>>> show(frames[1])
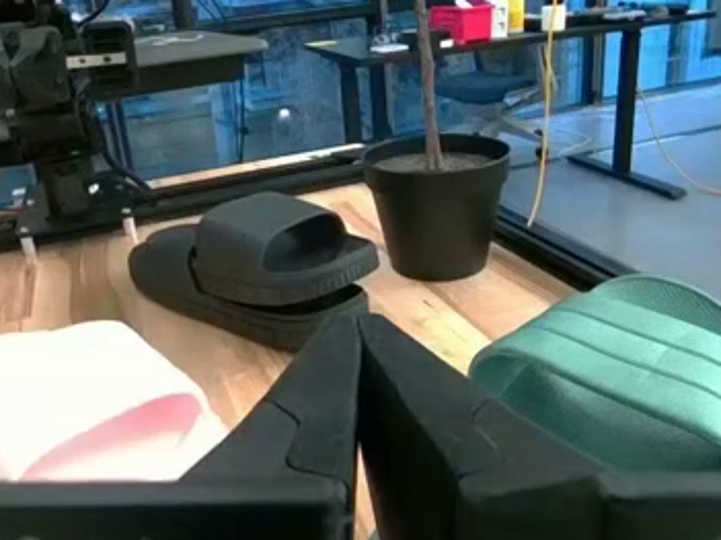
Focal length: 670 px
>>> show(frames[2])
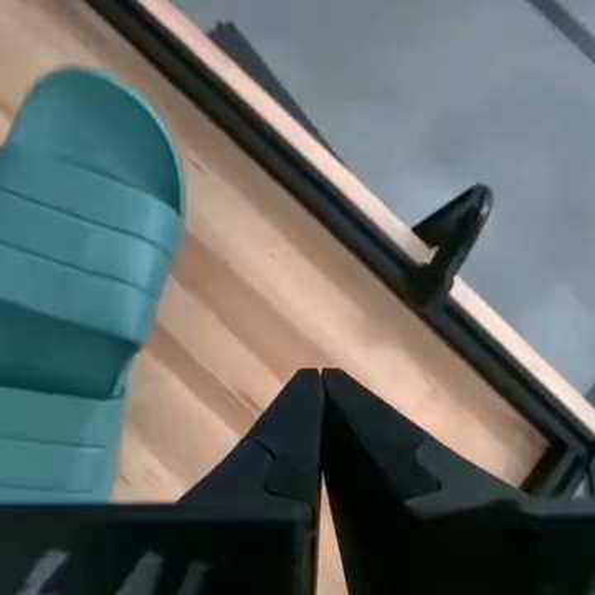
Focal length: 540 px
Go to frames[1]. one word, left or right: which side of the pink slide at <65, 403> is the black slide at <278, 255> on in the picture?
right
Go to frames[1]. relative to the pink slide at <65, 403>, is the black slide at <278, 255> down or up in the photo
up
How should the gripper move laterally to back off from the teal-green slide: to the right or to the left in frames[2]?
right
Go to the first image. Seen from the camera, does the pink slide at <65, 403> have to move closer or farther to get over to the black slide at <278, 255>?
farther
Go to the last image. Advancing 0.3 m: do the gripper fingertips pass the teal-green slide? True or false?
True.
